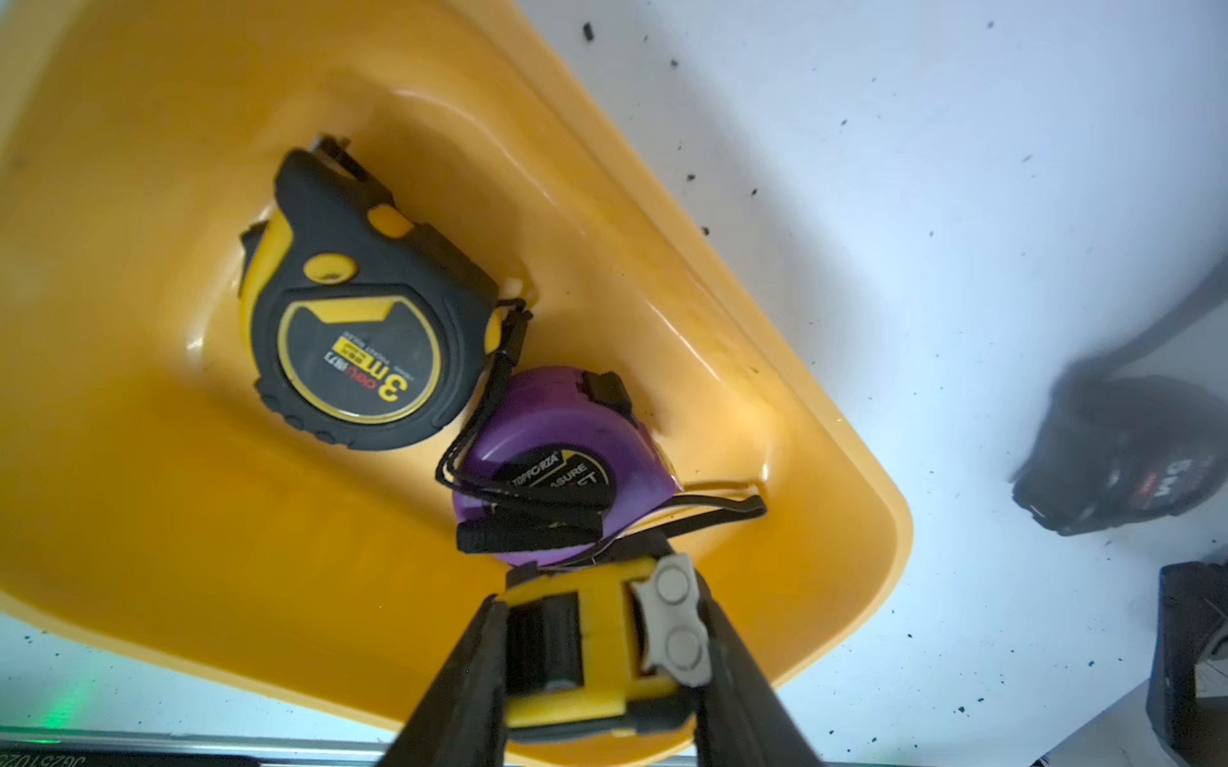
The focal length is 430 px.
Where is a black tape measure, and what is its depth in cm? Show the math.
Pixel: (368, 302)
Endpoints: (264, 403), (427, 224)
Size in the image = sqrt((427 - 264)^2 + (403 - 224)^2) = 242 px
True size: about 6.1 cm
Depth = focal length * true size / size in the image = 430 * 6.1 / 242 = 10.8 cm
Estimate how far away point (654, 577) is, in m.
0.083
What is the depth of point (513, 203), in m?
0.134
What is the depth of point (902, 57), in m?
0.136
